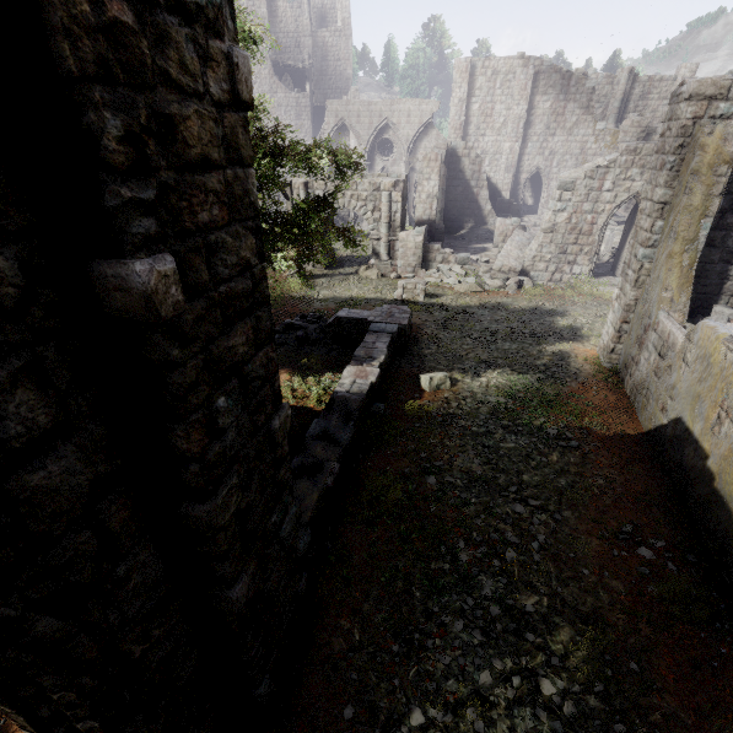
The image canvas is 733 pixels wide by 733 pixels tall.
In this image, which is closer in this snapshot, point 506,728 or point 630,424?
point 506,728

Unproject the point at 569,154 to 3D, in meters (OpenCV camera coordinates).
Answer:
(17.29, -18.09, 34.00)

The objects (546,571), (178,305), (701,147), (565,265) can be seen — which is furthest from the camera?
(565,265)

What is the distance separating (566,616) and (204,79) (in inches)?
280

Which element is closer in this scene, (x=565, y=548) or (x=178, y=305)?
(x=178, y=305)

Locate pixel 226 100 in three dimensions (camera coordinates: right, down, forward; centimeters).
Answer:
(-86, -162, 244)

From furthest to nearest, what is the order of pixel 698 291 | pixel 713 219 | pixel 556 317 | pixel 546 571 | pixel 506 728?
pixel 556 317
pixel 698 291
pixel 713 219
pixel 546 571
pixel 506 728

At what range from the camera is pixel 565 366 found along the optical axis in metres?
12.3

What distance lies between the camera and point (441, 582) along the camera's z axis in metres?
5.83

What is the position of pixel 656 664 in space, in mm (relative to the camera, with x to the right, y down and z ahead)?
(3688, 3812, 4922)

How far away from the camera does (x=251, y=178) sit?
2796mm

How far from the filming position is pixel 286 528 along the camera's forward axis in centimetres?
413

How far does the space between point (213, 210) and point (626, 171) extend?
20.9 meters

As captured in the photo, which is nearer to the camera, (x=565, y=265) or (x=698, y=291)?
(x=698, y=291)

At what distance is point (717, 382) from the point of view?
6758 millimetres

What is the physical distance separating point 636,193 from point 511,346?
35.3 ft

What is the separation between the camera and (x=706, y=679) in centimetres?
478

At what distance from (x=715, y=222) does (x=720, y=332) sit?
16.4 feet

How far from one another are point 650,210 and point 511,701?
1156cm

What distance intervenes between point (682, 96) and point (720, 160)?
80.9 inches

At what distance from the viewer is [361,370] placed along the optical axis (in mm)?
10023

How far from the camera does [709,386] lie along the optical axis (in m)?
6.98

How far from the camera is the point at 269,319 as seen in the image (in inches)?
130
